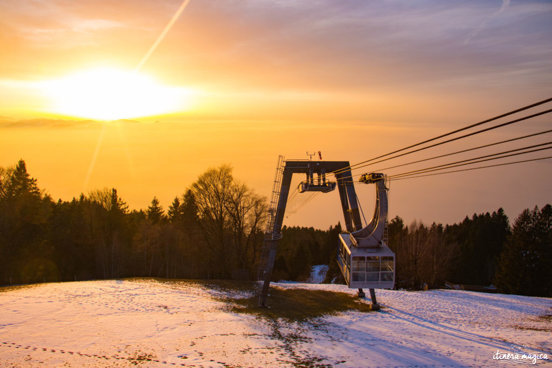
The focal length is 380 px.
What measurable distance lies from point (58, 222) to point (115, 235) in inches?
305

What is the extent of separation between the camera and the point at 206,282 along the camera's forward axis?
3506 cm

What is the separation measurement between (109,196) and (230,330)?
51.2m

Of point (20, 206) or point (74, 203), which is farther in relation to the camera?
point (74, 203)

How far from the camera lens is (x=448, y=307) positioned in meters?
29.5

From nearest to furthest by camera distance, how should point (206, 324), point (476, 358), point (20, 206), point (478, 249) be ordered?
point (476, 358) < point (206, 324) < point (20, 206) < point (478, 249)

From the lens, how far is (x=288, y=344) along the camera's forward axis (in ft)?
59.6

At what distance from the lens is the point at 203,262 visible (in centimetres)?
5350

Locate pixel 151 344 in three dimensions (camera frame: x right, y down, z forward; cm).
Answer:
(-549, 710, 1675)

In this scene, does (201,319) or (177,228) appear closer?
(201,319)

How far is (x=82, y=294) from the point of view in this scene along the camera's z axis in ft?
81.6

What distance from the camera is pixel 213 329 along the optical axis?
19.9m

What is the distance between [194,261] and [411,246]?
35.4 m

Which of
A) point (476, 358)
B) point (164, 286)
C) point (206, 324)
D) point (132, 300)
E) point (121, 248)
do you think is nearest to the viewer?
point (476, 358)

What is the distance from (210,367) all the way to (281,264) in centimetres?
6486

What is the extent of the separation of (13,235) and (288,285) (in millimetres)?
33015

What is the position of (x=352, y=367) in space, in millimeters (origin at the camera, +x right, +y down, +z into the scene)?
(3072, 7403, 15258)

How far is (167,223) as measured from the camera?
6812cm

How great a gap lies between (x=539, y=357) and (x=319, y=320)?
11.4 m

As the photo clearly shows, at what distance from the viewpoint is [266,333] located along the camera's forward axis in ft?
65.5

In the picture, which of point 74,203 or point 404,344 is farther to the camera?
point 74,203

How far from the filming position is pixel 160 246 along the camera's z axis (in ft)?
202

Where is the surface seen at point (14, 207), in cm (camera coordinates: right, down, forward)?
(-3092, 274, 4484)
